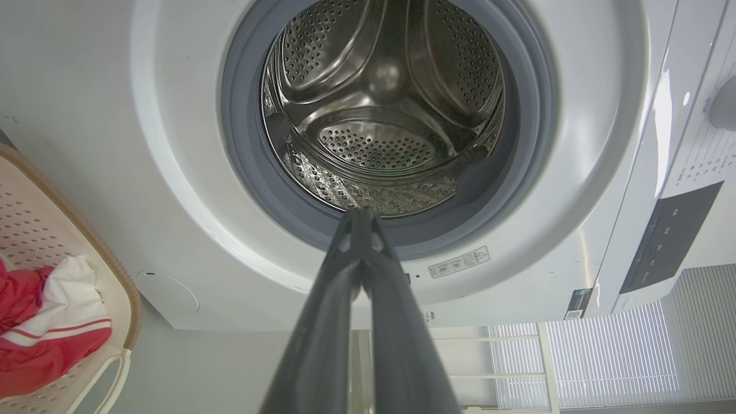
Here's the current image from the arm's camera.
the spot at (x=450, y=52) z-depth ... 22.7 inches
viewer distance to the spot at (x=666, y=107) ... 9.7 inches
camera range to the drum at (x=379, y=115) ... 27.1 inches
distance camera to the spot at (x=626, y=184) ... 11.4 inches
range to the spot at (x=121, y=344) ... 13.6 inches
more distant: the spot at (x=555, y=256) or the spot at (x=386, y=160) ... the spot at (x=386, y=160)
